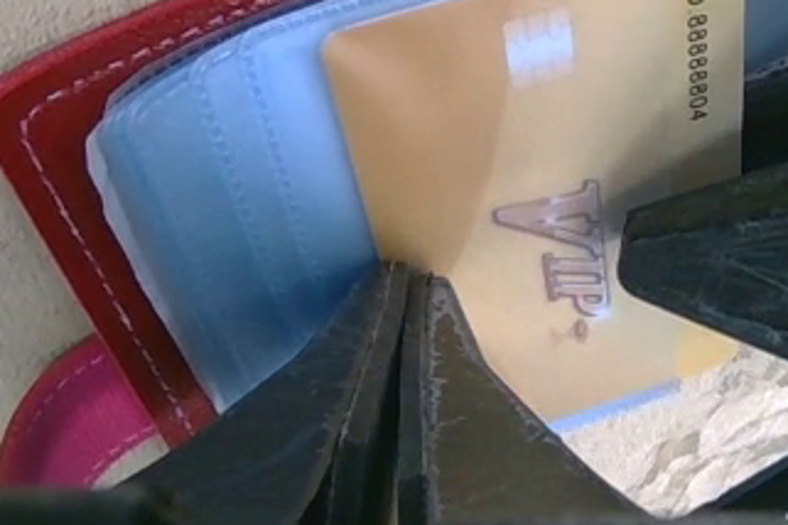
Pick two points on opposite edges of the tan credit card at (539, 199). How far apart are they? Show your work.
Actual size ≈ 5.2 cm
Endpoints: (378, 246), (739, 141)
Apparent size = √((739 − 378)² + (246 − 141)²) = 376 px
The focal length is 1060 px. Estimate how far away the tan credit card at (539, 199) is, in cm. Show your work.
Depth = focal length × actual size ÷ apparent size = 1060 × 5.2 ÷ 376 = 14.7 cm
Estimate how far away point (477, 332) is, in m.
0.157
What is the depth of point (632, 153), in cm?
14.5
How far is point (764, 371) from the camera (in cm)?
22.1
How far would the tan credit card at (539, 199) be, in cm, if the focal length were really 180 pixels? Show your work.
Depth = focal length × actual size ÷ apparent size = 180 × 5.2 ÷ 376 = 2.5 cm
